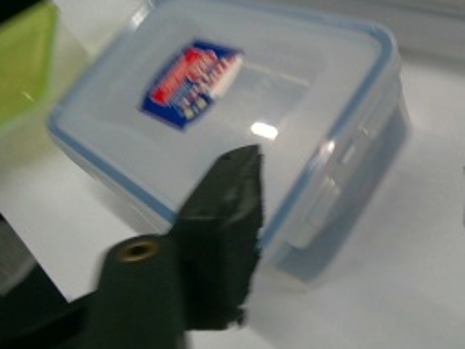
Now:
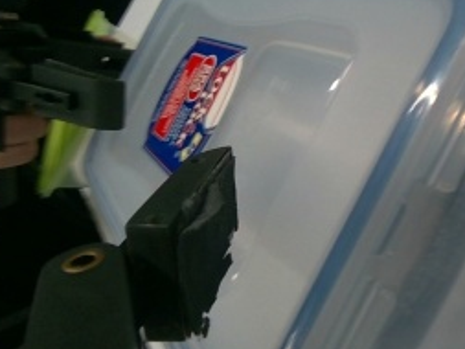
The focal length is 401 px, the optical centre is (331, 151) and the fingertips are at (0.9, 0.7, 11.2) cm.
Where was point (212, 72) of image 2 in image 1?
[213, 63]
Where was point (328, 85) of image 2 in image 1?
[300, 85]
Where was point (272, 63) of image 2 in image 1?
[264, 64]
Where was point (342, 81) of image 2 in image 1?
[311, 84]
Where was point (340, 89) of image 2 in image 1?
[309, 88]
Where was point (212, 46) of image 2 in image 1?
[210, 45]
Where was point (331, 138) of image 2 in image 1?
[301, 119]
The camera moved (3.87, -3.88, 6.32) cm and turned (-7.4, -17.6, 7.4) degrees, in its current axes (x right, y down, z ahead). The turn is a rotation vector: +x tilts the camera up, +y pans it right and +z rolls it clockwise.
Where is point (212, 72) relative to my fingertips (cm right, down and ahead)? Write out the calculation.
Same point in image 1: (213, 63)
Lens distortion: small
Without the rotation = (213, 63) rotated by (7.4, 17.6, -7.4) degrees = (324, 20)
Shift in x = 324 - 212 = 112 px
Pixels from centre = 324 - 331 = -7 px
Depth = (focal length * move right - pixels from centre * move ahead) / shift = (401 * 3.87 - (-7) * 6.32) / 112 = (1551.87 - (-44.24)) / 112 = 1596.11 / 112 = 14.3 cm
Right of the camera = (x - centre x) * depth / focal length = (212 - 331) * 14.3 / 401 = -4.2 cm
Down from the camera = (y - centre y) * depth / focal length = (72 - 151) * 14.3 / 401 = -2.8 cm
Offset = (right, down, depth) - fingertips = (-4.2, -2.8, 14.3) - (0.9, 0.7, 11.2) = (-5.1, -3.5, 3.1) cm
If I closed now, would that point be between the fingertips? no
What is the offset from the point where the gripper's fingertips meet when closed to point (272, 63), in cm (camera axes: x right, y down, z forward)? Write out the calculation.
Same point in image 1: (264, 64)
Lens distortion: small
Without the rotation = (264, 64) rotated by (7.4, 17.6, -7.4) degrees = (373, 10)
Shift in x = 373 - 272 = 101 px
Pixels from centre = 373 - 331 = 42 px
Depth = (focal length * move right - pixels from centre * move ahead) / shift = (401 * 3.87 - 42 * 6.32) / 101 = (1551.87 - 265.44) / 101 = 1286.43 / 101 = 12.7 cm
Right of the camera = (x - centre x) * depth / focal length = (272 - 331) * 12.7 / 401 = -1.9 cm
Down from the camera = (y - centre y) * depth / focal length = (63 - 151) * 12.7 / 401 = -2.8 cm
Offset = (right, down, depth) - fingertips = (-1.9, -2.8, 12.7) - (0.9, 0.7, 11.2) = (-2.8, -3.5, 1.5) cm
If I closed now, would that point be between the fingertips? no
